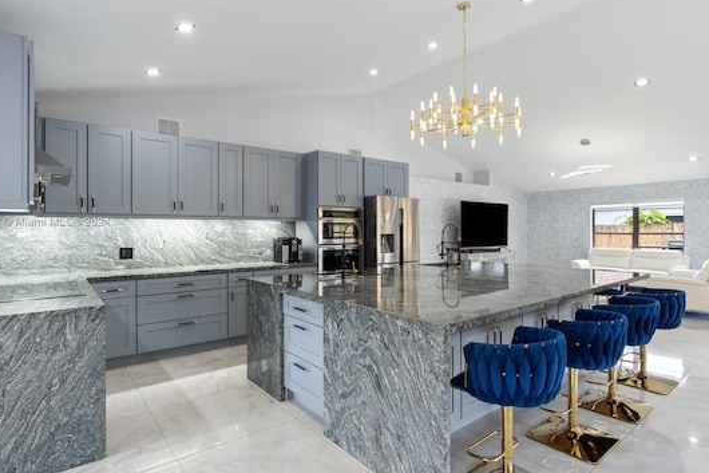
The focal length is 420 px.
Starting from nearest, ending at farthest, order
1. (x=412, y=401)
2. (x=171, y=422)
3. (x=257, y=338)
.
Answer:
(x=412, y=401), (x=171, y=422), (x=257, y=338)

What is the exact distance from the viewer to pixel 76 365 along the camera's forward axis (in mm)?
2346

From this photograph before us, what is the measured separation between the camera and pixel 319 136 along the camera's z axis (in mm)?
5964

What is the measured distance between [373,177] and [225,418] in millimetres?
3869

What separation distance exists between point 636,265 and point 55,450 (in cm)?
848

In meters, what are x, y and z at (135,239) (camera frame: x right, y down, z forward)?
(-2.28, 0.02, 4.48)

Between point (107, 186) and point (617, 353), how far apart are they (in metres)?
4.32

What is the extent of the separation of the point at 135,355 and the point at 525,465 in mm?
3509

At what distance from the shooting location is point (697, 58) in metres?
4.53

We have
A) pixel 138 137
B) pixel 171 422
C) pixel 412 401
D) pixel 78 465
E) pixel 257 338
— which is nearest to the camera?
pixel 412 401

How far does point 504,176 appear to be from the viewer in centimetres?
898

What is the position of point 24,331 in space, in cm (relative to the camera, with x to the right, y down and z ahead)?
(-168, 48, 221)

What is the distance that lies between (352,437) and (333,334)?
57cm

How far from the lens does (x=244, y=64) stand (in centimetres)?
383

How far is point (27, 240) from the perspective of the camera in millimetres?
3903

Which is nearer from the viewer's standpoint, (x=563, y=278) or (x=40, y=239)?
(x=563, y=278)

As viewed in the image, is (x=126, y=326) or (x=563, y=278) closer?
(x=563, y=278)

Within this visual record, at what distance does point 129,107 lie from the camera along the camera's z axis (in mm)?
4434

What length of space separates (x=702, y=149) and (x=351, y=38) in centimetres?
635

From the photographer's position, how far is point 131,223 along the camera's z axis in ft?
14.6

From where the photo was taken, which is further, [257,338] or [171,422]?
[257,338]

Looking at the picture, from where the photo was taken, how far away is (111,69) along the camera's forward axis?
3.39 m

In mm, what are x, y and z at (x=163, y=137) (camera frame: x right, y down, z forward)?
(-1947, -1019, 4340)
